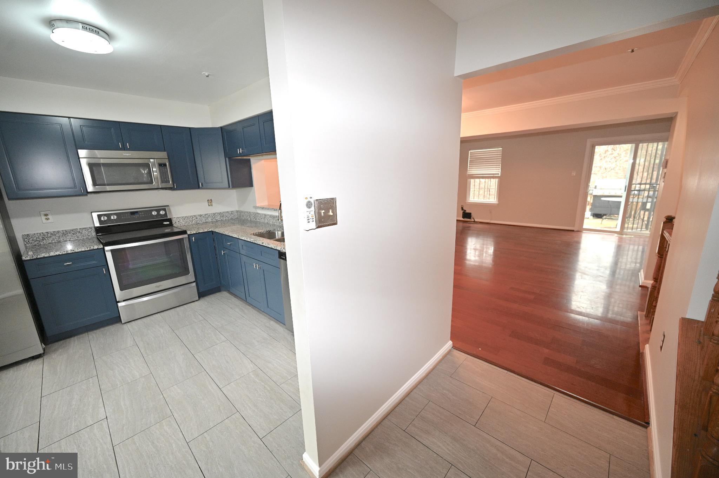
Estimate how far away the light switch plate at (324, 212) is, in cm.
125.6
